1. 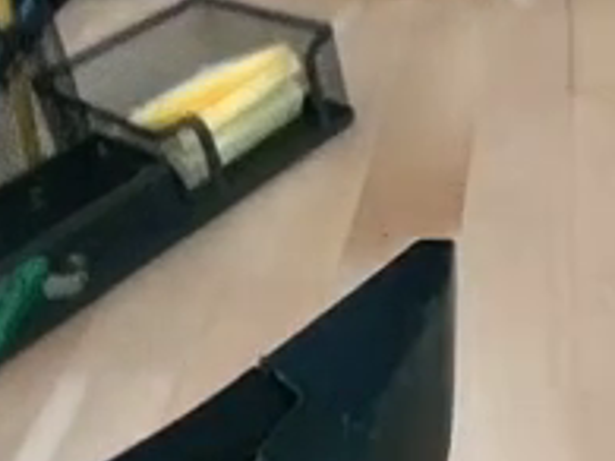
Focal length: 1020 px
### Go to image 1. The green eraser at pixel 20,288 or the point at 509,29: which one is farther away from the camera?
the point at 509,29

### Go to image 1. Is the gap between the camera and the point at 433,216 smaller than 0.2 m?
no

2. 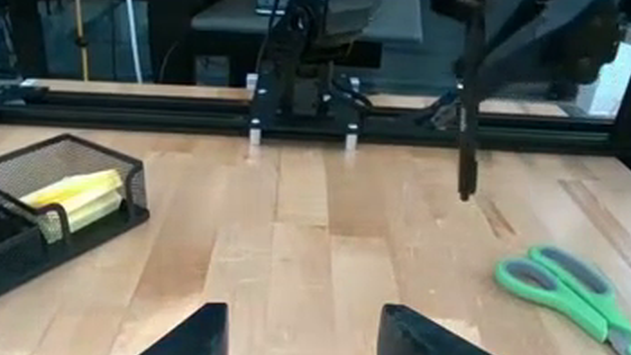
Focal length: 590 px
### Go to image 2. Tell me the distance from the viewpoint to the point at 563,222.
approximately 0.544 m

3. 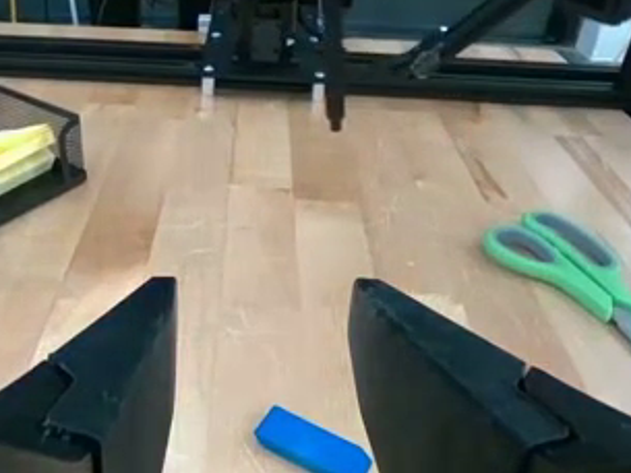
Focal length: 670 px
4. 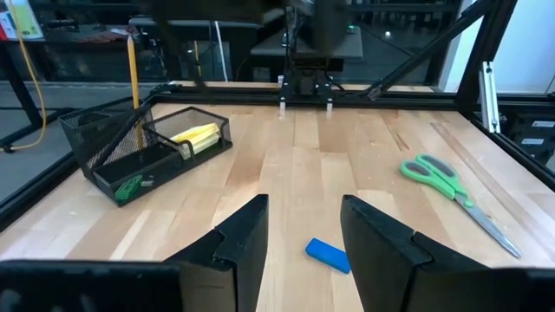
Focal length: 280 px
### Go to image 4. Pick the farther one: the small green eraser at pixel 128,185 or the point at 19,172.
the point at 19,172

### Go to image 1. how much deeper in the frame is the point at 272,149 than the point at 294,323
approximately 0.086 m

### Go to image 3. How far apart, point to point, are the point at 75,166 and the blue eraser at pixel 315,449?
approximately 0.278 m

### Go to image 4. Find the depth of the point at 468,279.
approximately 0.044 m

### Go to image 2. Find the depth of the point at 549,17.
approximately 0.344 m

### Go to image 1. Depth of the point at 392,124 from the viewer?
approximately 0.499 m

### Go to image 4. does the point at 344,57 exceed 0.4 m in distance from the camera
yes

